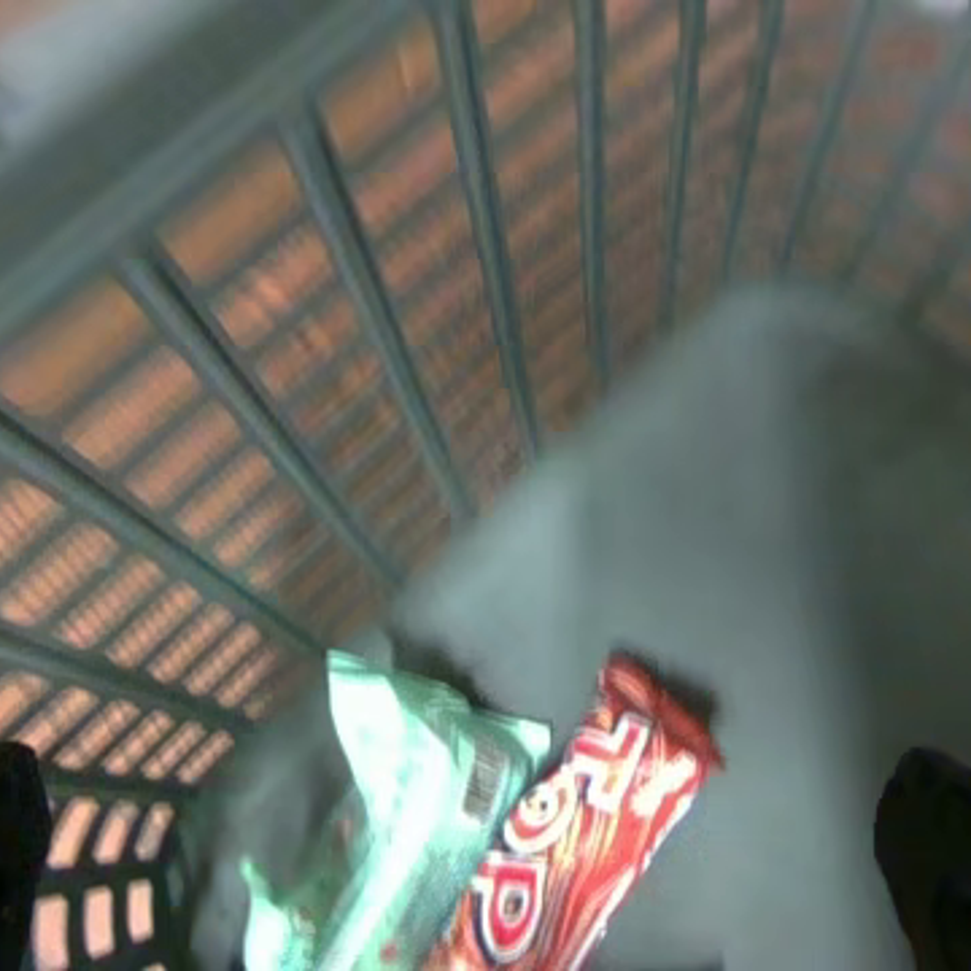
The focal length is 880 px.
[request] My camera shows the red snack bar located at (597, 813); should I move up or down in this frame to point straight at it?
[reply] Down, in the camera frame.
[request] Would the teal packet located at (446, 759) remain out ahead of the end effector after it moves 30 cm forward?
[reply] No.
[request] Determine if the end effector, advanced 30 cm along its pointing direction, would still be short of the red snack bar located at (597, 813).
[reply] No.
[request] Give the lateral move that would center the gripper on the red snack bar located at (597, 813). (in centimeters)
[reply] About 4.6 cm to the right, I think.
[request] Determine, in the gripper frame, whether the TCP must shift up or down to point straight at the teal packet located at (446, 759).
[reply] Move down.
